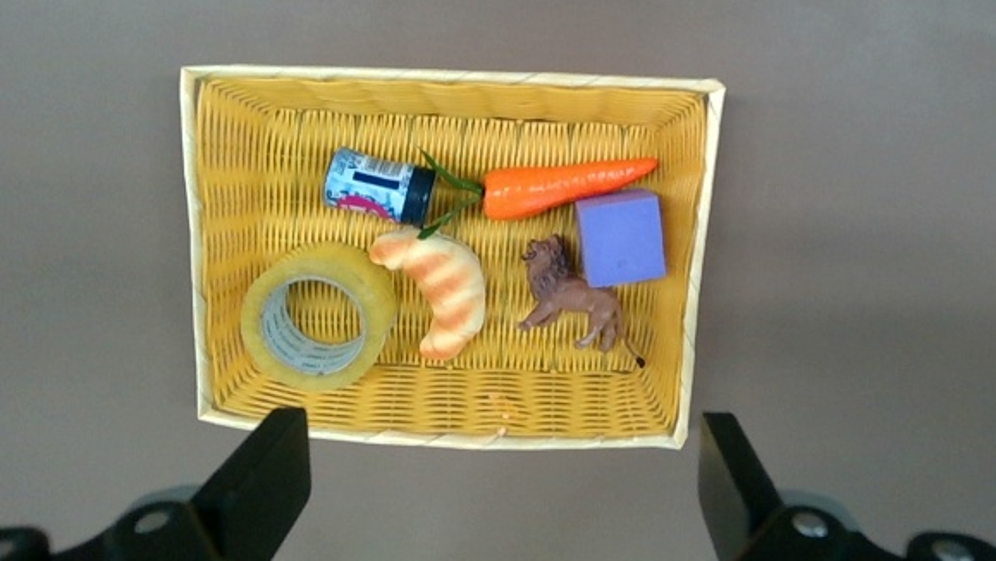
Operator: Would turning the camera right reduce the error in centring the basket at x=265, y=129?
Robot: No.
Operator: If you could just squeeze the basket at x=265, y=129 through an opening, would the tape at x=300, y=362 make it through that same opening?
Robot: Yes.
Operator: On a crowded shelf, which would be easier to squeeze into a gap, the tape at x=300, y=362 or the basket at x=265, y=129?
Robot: The tape.
